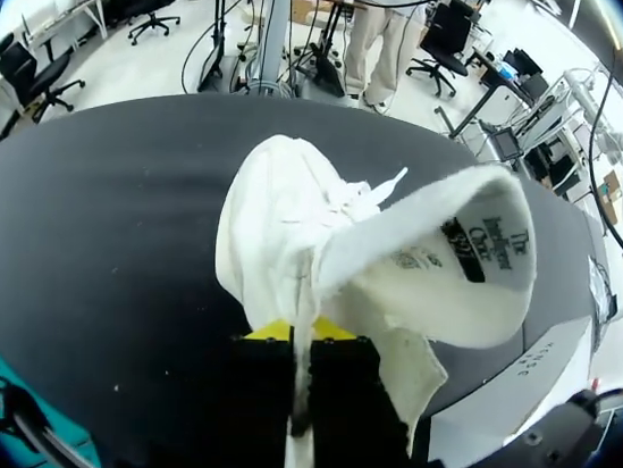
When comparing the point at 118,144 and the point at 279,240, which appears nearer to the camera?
the point at 279,240

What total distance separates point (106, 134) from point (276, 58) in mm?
780

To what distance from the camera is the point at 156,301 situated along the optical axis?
0.531 ft

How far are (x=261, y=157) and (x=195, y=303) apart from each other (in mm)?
126

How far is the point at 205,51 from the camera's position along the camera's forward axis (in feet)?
4.465

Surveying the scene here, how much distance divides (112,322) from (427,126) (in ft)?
6.813

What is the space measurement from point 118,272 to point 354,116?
1.093 feet

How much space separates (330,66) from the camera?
2.843 ft

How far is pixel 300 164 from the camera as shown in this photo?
161 millimetres

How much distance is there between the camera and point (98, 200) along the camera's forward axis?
0.575ft

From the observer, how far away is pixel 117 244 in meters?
0.168

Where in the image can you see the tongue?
[463, 252]

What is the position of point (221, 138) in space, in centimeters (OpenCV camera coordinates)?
(-9.8, -10.6, 23.6)

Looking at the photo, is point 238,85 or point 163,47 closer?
point 238,85

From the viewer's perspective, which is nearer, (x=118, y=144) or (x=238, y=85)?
(x=118, y=144)

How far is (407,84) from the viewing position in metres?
1.838

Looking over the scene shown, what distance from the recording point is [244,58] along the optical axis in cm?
133.9

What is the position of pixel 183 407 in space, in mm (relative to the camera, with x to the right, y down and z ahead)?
(-101, 141, 134)
